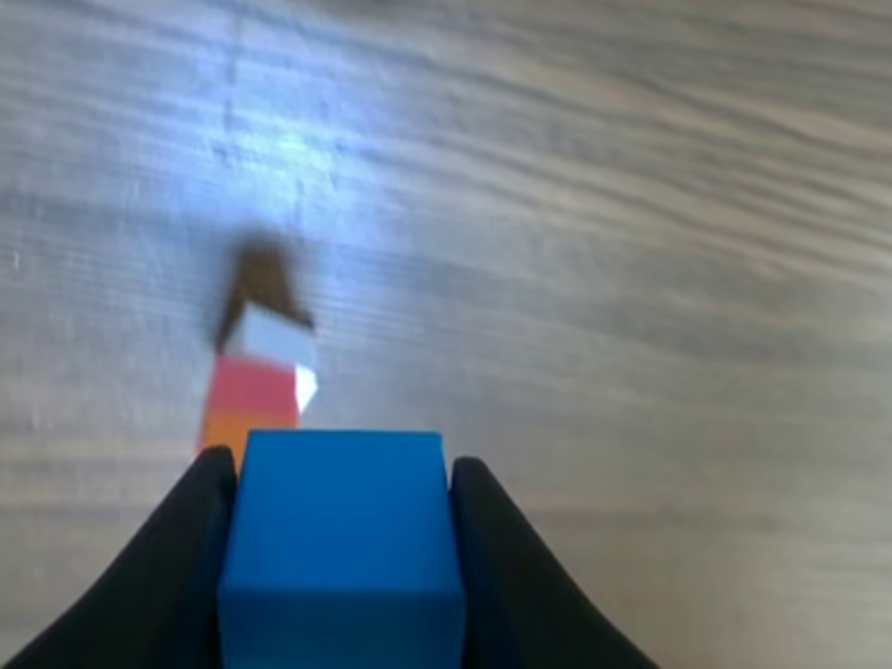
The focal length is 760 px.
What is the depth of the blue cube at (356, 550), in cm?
7.7
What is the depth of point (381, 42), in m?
0.22
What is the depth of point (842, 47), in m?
0.23
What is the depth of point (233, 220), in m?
0.24
